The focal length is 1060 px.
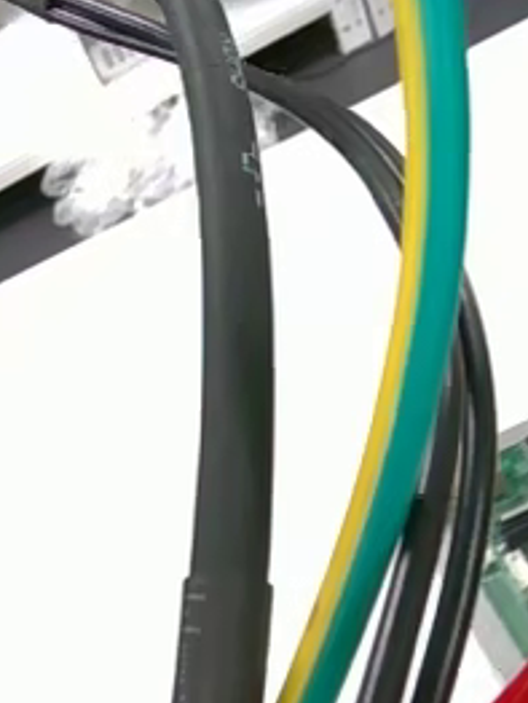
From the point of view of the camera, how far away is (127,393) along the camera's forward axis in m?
0.821

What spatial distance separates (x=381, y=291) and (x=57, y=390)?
0.901ft

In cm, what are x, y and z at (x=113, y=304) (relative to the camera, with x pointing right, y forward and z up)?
(-13.4, 93.7, 4.0)

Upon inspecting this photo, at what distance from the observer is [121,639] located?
0.622 metres

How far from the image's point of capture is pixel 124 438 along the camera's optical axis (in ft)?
2.546

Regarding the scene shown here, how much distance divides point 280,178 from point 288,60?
1.712 metres

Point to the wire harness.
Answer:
(234, 446)

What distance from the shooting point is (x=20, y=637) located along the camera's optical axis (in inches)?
25.66

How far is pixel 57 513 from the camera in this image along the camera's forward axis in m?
0.736

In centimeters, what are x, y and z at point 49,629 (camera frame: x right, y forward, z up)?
(-13.6, 64.7, -17.7)

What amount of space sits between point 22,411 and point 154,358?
0.386ft

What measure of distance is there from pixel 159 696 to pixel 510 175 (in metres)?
0.490

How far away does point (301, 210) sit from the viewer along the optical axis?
2.985 feet

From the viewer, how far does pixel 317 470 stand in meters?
0.659

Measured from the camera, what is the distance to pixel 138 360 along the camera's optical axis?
2.796 ft
